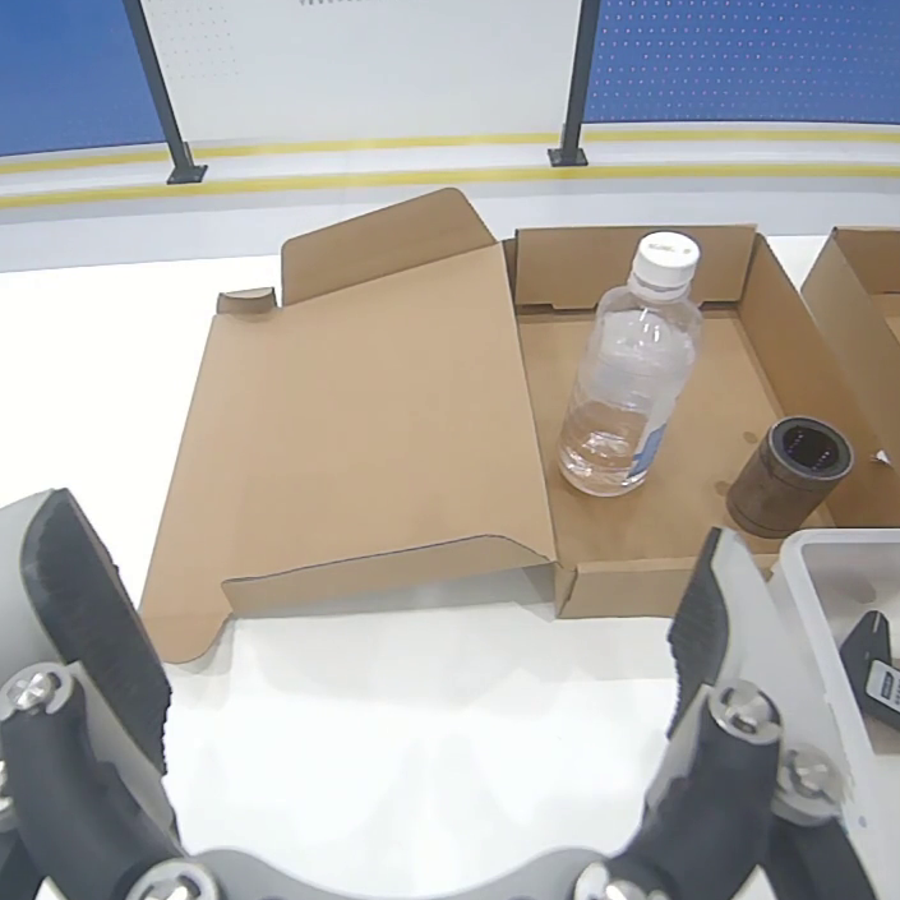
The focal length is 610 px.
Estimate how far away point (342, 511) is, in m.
0.41
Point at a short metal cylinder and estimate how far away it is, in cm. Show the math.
Position in the image: (802, 456)
Endpoints: (755, 449), (818, 505)
Apparent span = √((818 − 755)² + (505 − 449)²) = 84 px
True span ≈ 5.0 cm
Distance = focal length × true span / apparent span = 610 × 5.0 / 84 = 36.3 cm
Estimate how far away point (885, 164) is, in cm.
214.9
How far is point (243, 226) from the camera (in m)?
2.08
